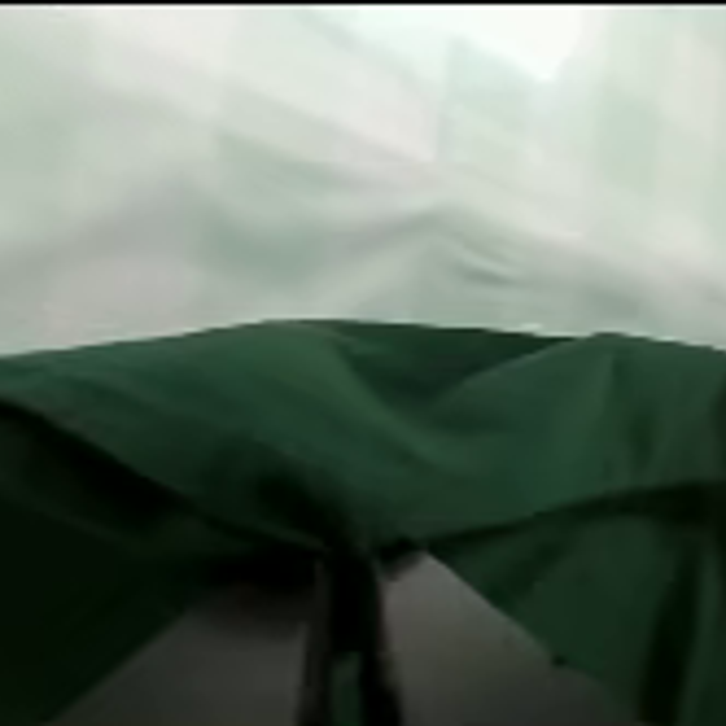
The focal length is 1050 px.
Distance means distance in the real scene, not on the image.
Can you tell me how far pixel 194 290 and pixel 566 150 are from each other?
0.17 metres

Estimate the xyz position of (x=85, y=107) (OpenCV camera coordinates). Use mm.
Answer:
(-69, -64, 263)

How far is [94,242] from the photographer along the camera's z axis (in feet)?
0.86

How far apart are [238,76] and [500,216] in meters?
0.11

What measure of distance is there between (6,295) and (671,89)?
291mm

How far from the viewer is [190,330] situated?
280 millimetres

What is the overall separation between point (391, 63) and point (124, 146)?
10.0 centimetres

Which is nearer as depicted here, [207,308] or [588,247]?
[207,308]

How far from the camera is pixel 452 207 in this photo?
34.4 centimetres

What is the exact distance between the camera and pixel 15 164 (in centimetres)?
25.0

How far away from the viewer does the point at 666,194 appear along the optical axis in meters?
0.42

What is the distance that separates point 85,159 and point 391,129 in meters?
0.10

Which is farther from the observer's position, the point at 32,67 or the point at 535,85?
the point at 535,85

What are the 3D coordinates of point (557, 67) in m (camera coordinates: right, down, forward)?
(0.070, -0.107, 0.382)

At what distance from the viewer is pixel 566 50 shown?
38.5 cm

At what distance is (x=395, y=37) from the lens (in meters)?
0.33

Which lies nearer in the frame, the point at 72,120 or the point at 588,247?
the point at 72,120

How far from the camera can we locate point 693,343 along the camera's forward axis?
43.3cm

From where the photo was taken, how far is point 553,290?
1.232ft

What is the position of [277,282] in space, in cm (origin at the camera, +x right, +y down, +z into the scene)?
(-2.4, -2.3, 29.8)

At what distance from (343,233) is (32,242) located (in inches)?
3.80
